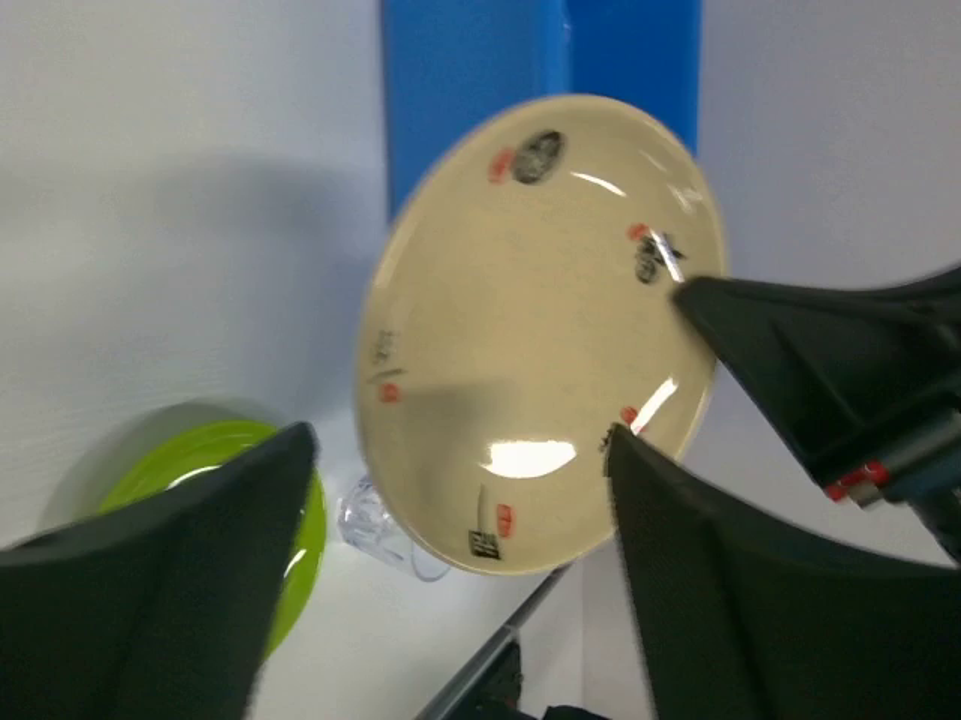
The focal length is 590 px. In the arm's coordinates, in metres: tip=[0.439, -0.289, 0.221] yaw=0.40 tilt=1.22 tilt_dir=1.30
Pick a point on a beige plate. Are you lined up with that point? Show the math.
Beige plate: at (521, 329)
Where the gripper would land if lowered straight down: (403, 425)
Offset right in the image ≈ 0.045 m
Offset up in the image ≈ 0.027 m
Image right, in the arm's axes = (cos(yaw), sin(yaw)) = (cos(0.40), sin(0.40)) = (0.921, 0.389)
Image up, in the arm's axes = (-sin(yaw), cos(yaw)) = (-0.389, 0.921)
Move = offset right × image right + offset up × image up = 0.045 × (0.921, 0.389) + 0.027 × (-0.389, 0.921) = (0.031, 0.042) m
Goal = tip + move = (0.439, -0.289) + (0.031, 0.042) = (0.470, -0.247) m
Distance to move = √(0.031² + 0.042²) = 0.052 m
Lined up (within 0.02 m)? 0.052 ≥ 0.02, so no
